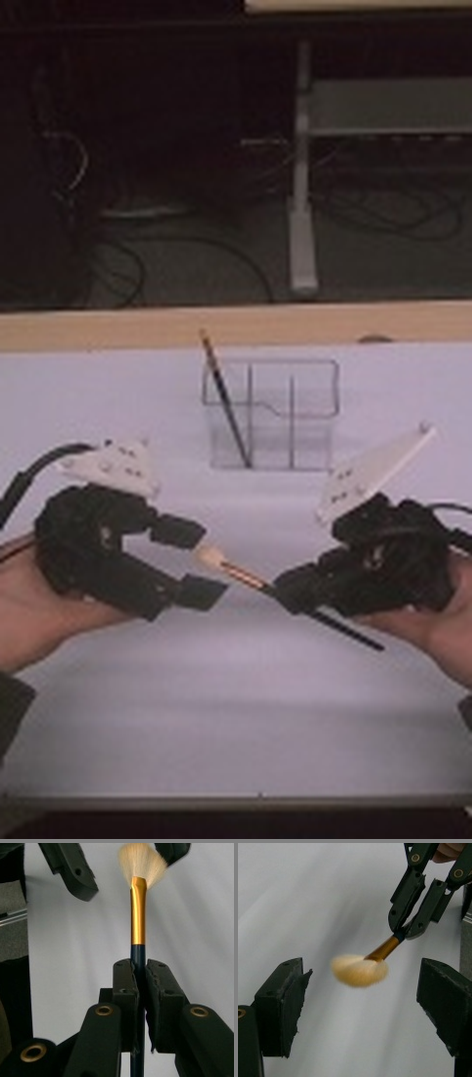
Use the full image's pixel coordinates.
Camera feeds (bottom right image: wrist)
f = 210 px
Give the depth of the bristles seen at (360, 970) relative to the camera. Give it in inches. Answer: Roughly 3.8 inches.
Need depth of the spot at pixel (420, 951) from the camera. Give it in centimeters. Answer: Roughly 28.8 centimeters.
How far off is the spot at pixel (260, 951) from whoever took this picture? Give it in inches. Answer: Roughly 9.2 inches.
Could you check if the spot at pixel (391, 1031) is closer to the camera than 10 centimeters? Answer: No.
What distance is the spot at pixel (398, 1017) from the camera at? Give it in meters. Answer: Roughly 0.233 meters.
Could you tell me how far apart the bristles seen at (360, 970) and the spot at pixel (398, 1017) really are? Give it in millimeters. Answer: Roughly 155 millimeters.
